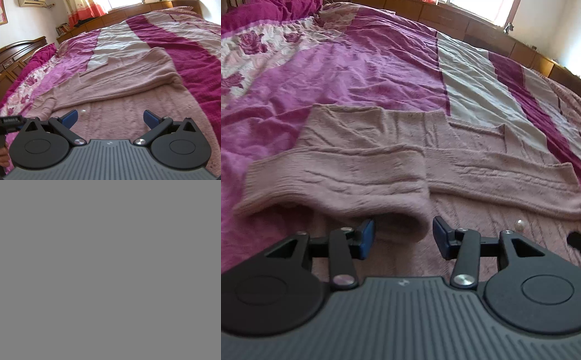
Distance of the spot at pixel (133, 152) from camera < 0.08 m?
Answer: yes
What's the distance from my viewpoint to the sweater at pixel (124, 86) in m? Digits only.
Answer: 0.24
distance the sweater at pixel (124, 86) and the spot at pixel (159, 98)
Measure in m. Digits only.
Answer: 0.09
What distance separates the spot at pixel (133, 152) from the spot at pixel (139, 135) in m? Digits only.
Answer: 0.10
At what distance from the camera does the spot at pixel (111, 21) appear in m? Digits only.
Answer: 1.91
